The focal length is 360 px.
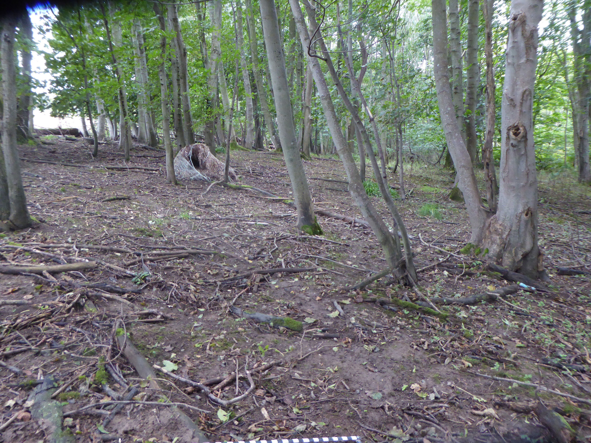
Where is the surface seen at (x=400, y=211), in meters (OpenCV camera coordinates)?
(2.57, -0.24, 8.75)

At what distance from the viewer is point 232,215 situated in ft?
23.7

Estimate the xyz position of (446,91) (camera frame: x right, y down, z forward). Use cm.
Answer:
(233, -202, 549)

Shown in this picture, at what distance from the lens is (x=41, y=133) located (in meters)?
15.5

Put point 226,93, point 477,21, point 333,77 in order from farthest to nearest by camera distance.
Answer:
point 226,93
point 477,21
point 333,77

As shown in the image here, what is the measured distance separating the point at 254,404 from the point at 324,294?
1.97m

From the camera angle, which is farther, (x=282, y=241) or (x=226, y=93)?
(x=226, y=93)

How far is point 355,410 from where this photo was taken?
104 inches

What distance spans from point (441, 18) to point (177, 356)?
6406mm

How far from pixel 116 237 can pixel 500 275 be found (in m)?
5.36

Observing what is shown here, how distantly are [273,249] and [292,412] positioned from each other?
3.11 metres

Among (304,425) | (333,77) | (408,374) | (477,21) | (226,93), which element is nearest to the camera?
(304,425)

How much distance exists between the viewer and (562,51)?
11.9m

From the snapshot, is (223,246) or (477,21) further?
(477,21)

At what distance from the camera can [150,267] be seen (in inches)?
173

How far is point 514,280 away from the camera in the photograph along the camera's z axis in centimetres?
476

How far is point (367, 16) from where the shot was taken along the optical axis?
7.20 metres

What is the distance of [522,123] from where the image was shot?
4.55 m

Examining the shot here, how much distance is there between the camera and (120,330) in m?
3.02

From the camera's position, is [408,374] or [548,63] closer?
[408,374]

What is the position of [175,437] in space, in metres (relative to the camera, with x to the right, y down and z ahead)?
(-0.71, 1.27, 2.10)

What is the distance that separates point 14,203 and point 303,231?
415 centimetres

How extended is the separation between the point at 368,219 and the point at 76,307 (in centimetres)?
330
